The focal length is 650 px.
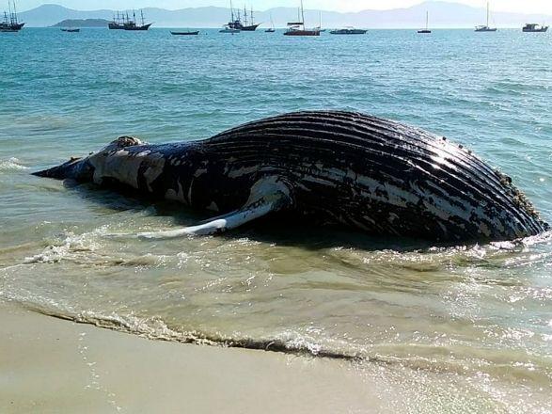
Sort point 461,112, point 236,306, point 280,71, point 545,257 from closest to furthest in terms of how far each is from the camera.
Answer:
point 236,306 → point 545,257 → point 461,112 → point 280,71

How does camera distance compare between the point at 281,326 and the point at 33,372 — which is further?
the point at 281,326

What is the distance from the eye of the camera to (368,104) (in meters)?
21.7

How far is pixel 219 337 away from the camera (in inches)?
178

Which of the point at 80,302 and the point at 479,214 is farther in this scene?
the point at 479,214

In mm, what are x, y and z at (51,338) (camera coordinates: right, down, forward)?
(-1506, 879, 4384)

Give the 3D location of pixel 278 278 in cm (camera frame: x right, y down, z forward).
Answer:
(3, 64, 579)

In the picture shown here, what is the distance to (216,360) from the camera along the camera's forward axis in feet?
13.5

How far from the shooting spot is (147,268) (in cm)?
598

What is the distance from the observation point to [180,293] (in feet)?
17.6

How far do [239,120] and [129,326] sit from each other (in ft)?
46.0

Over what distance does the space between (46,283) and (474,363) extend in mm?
3531

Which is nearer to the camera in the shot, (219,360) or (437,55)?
(219,360)

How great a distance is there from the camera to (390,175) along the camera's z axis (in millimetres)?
6925

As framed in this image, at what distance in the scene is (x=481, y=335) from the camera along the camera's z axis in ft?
15.0

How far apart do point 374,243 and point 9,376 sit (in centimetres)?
409

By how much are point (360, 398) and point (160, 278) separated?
8.57ft

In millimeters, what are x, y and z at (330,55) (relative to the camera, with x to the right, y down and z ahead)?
(5636, -15690, 67179)

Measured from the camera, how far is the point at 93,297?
5.25 metres

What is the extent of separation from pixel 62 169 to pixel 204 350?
22.9 feet

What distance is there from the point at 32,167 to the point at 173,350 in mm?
8205

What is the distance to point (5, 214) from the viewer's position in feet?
26.6

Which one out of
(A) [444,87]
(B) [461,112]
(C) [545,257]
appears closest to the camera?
(C) [545,257]
